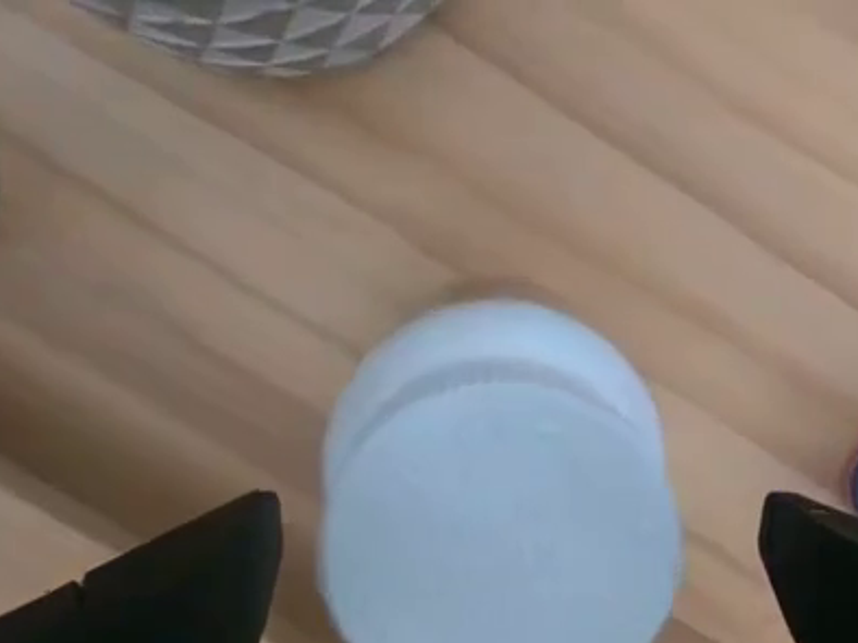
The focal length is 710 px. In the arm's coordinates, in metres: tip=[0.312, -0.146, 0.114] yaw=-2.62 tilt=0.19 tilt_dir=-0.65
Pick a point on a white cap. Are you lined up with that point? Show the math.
White cap: at (504, 526)
Where the gripper would land: (533, 519)
Error right in the picture ≈ -0.004 m
Error up in the picture ≈ 0.001 m
Picture right, in the arm's axes = (cos(yaw), sin(yaw)) = (cos(-2.62), sin(-2.62)) = (-0.867, -0.498)
Picture up, in the arm's axes = (-sin(yaw), cos(yaw)) = (0.498, -0.867)
Move = error right * picture right + error up * picture up = -0.004 * (-0.867, -0.498) + 0.001 * (0.498, -0.867) = (0.004, 0.001) m
New position = tip + move = (0.312, -0.146) + (0.004, 0.001) = (0.316, -0.145) m
Distance to move = sqrt(0.004^2 + 0.001^2) = 0.004 m
Lined up (within 0.02 m)? 0.004 < 0.02, so yes
